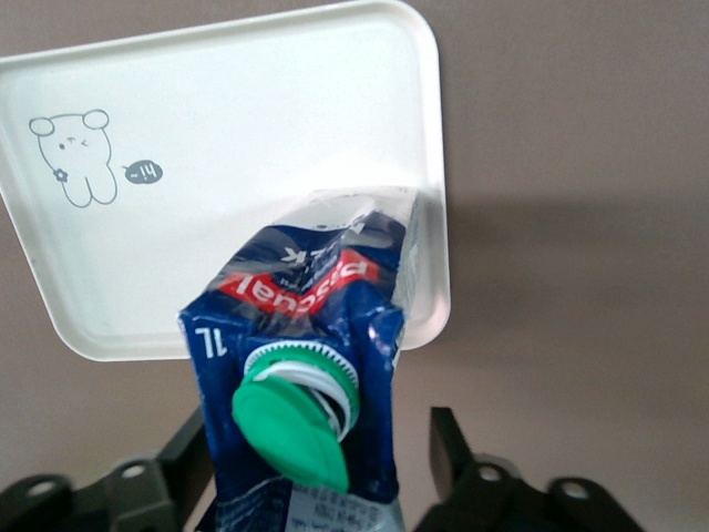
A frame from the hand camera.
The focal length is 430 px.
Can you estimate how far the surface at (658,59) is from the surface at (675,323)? About 6.7 inches.
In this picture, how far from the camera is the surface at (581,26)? About 9.4 inches.
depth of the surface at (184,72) About 10.7 inches.
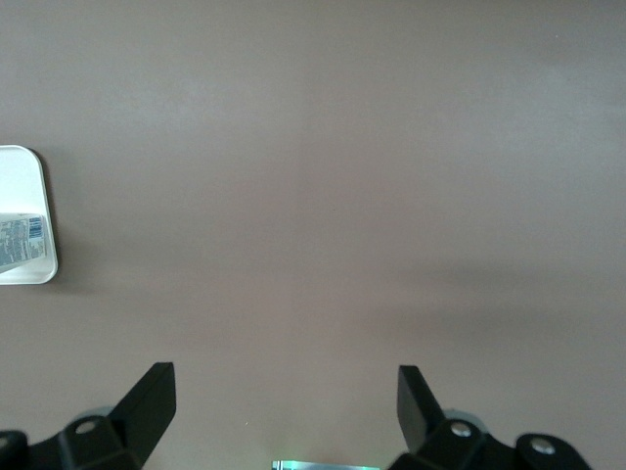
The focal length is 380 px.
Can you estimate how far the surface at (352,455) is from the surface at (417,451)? About 26.3 inches.
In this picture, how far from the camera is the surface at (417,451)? About 3.7 inches.
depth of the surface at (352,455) About 26.4 inches.
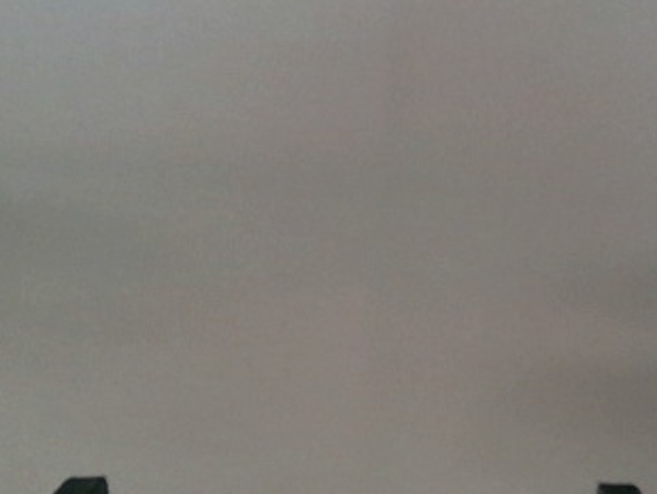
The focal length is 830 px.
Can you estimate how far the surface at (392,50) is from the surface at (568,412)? About 11.8 inches.
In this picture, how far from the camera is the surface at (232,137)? About 23.7 inches.
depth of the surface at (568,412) About 24.3 inches.
